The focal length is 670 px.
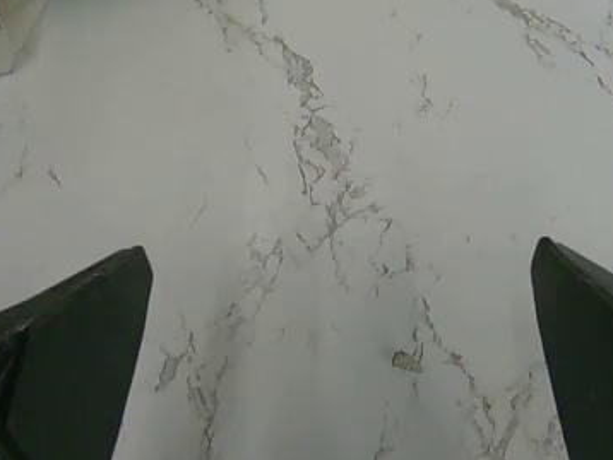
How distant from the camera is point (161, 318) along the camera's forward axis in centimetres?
21.8

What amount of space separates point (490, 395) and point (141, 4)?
0.20 meters

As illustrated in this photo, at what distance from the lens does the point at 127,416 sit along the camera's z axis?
0.21 m

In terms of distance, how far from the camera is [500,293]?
0.22 meters

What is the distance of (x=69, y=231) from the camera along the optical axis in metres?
0.23

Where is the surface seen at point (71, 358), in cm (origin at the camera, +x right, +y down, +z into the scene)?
(-3.8, 2.0, 11.1)

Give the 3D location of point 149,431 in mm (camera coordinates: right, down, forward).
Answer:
(-46, 59, 204)

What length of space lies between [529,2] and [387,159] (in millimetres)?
100

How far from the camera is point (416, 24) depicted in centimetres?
26.7

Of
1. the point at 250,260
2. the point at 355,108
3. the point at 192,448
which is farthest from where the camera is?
the point at 355,108

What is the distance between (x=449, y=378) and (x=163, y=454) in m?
0.09

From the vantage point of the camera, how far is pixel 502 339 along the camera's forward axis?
21.1cm

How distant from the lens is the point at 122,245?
9.03 inches

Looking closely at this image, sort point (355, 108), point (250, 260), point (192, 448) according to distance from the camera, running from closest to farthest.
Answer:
point (192, 448), point (250, 260), point (355, 108)

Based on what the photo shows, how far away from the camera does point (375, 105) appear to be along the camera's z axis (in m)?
0.25

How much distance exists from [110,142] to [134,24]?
56mm

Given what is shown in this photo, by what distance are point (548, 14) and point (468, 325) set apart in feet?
0.46

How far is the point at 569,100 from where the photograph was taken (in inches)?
9.79

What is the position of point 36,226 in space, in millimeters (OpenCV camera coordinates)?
(-91, -2, 233)

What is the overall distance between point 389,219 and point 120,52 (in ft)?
0.41

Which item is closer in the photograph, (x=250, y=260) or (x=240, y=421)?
(x=240, y=421)

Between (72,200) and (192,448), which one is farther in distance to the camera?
(72,200)

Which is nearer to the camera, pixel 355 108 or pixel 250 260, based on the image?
pixel 250 260
